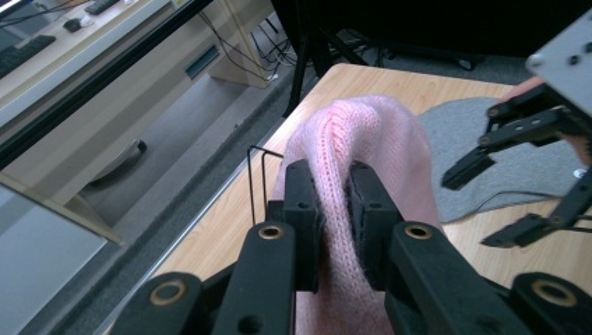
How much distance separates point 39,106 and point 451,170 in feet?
4.249

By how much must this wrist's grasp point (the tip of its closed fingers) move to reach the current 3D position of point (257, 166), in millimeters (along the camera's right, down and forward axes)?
(-87, -9, 490)

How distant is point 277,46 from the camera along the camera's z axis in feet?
6.743

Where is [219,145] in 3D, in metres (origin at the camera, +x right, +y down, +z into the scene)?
(-0.411, -0.116, 1.623)

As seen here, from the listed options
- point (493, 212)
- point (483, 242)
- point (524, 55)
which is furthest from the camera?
point (524, 55)

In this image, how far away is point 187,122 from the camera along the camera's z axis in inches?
73.05

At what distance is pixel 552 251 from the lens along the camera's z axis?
35.4cm

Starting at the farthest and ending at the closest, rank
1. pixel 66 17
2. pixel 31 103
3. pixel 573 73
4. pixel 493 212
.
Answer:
pixel 66 17 > pixel 31 103 > pixel 493 212 > pixel 573 73

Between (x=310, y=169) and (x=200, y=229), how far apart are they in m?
0.498

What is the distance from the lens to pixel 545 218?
193mm

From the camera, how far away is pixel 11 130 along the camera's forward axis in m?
0.995

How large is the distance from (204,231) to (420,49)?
1365mm

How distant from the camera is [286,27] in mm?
1501

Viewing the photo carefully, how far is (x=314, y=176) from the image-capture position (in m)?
0.097

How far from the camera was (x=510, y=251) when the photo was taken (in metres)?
0.369

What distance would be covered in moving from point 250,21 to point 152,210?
1.106 m

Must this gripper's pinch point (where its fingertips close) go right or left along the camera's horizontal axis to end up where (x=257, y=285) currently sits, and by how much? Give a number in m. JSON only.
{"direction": "left", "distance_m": 0.017}

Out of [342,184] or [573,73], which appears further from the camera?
[573,73]

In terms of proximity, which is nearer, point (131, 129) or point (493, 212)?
point (493, 212)

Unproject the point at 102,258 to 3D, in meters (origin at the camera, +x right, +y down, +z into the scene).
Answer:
(-0.882, 0.415, 1.366)

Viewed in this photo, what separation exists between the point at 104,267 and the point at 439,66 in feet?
6.062

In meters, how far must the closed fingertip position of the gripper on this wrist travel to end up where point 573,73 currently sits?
0.182

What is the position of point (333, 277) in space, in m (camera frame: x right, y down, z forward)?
(0.010, 0.031, 0.087)

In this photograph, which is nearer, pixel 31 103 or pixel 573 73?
pixel 573 73

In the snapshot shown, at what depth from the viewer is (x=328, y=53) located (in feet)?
5.262

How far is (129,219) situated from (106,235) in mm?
151

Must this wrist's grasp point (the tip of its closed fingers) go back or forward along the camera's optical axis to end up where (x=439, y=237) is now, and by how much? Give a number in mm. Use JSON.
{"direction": "back", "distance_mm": 45}
